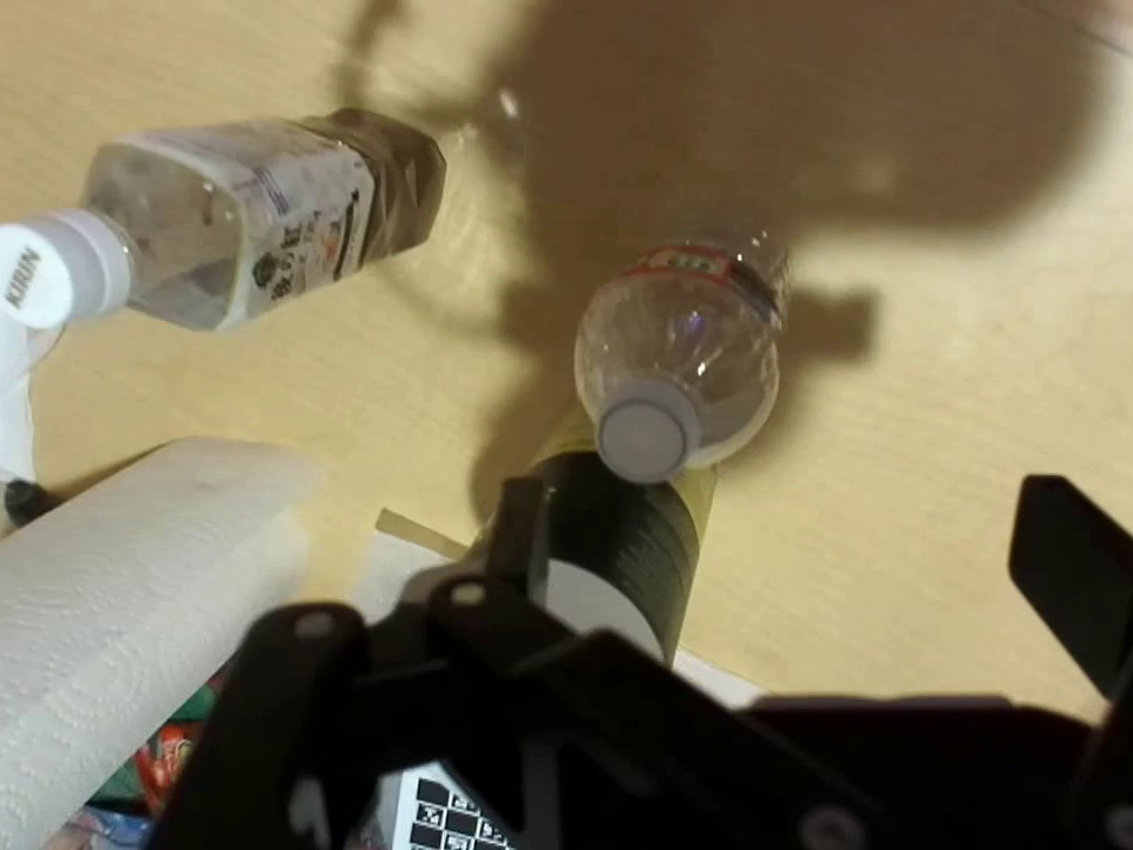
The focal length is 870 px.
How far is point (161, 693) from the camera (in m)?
0.40
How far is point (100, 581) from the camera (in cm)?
37.2
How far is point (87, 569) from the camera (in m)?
0.38
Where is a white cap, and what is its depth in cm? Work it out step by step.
Pixel: (54, 263)
Edge pixels: (42, 215), (68, 320)
Span in pixels = sqrt((68 - 42)^2 + (320 - 215)^2) = 108 px
True span: about 2.9 cm
Depth = focal length * true span / span in pixels = 870 * 2.9 / 108 = 23.4 cm
